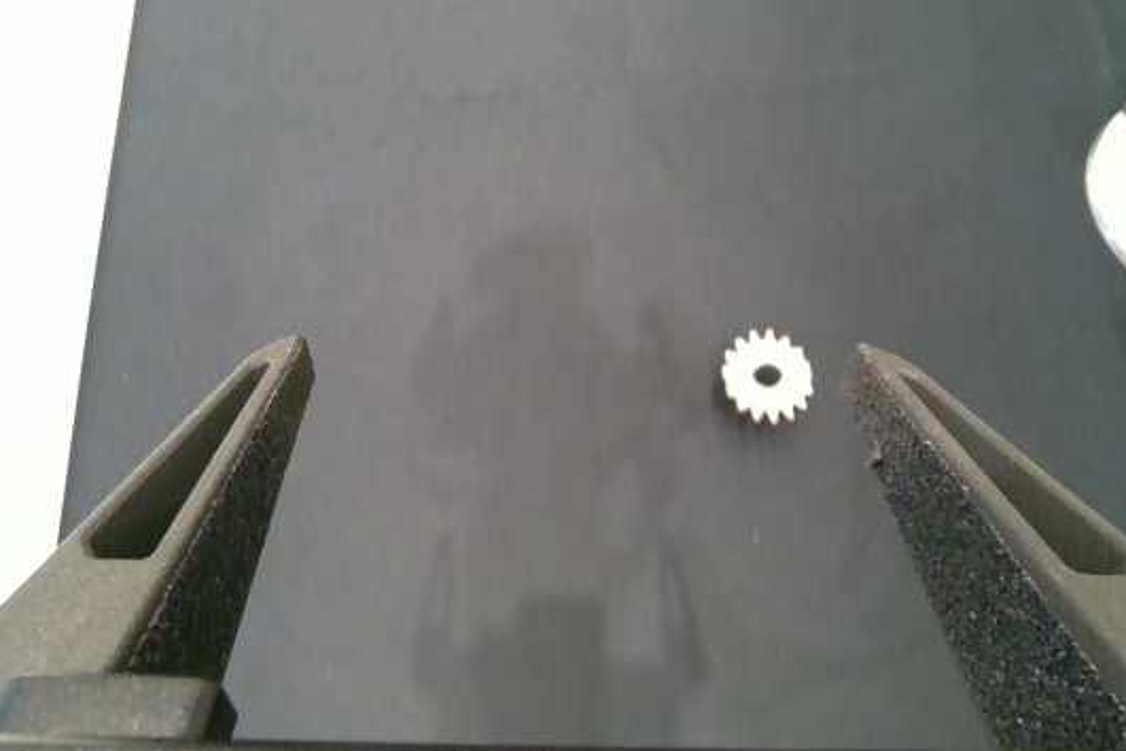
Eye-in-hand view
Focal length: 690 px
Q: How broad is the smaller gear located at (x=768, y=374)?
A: It measures about 42 mm.
